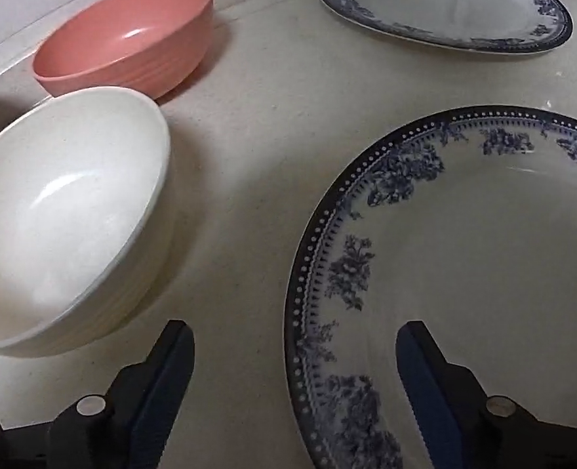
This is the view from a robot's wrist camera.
1. The large blue-patterned plate near (515, 323) is how far from the camera in centimeters?
Approx. 13.3 cm.
2. What depth would a depth sensor at the camera report for the white countertop near (246, 147) in centimeters?
Approx. 20.3 cm.
3. How far is the white bowl near (49, 211) from where the picture was taken in centimeters?
Approx. 17.8 cm.
4. How far is pixel (551, 146) from me, looking through this camera in centimeters?
Approx. 16.6 cm.
5. Work out whether pixel (467, 44) or pixel (318, 434) is the more distant one.
Pixel (467, 44).
6. So how far away from us is pixel (209, 329) in this picture in centimeters?
Approx. 15.1 cm.
7. How far away from the viewer does pixel (3, 203) sit in centimeters?
Approx. 16.5 cm.
8. More than 30 cm between the camera and pixel (270, 265)?
No.
